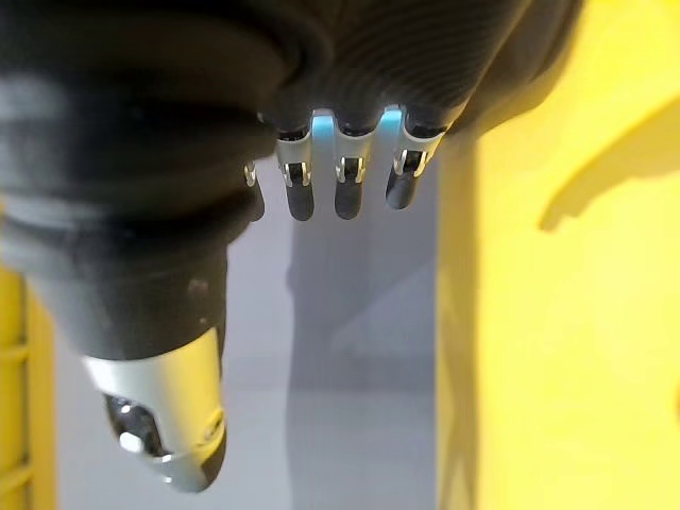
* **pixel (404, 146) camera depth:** 13.8 cm
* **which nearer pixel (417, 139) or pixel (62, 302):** Pixel (62, 302)
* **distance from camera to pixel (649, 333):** 13.7 cm
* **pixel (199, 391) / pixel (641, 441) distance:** 18.6 cm
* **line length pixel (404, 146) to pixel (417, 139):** 0.9 cm
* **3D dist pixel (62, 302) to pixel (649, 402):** 21.1 cm
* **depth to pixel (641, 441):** 13.9 cm
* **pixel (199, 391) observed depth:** 8.4 cm
